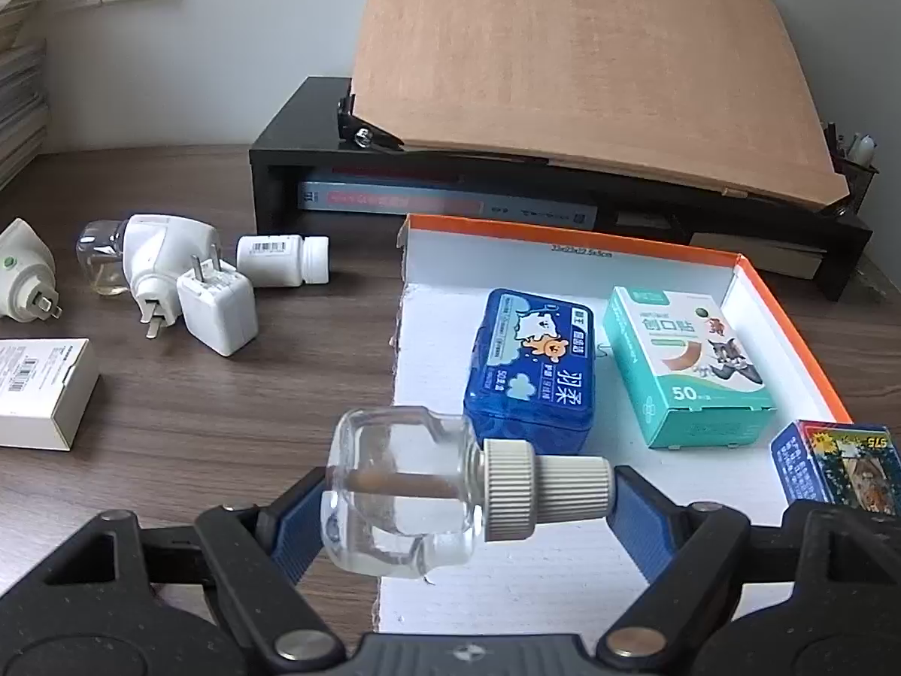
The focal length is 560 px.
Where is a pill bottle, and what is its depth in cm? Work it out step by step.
Pixel: (284, 259)
Opposite edges: (281, 235), (282, 287)
Span in the image = √((282 − 281)² + (287 − 235)²) = 52 px
Physical span ≈ 3.1 cm
Depth = focal length × physical span / span in the image = 560 × 3.1 / 52 = 33.4 cm
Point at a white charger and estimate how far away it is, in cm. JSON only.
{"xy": [216, 310], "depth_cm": 26.0}
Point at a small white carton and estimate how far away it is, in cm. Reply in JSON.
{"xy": [25, 391], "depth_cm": 20.8}
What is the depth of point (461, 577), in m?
0.207
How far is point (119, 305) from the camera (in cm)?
30.0
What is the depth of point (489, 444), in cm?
13.5
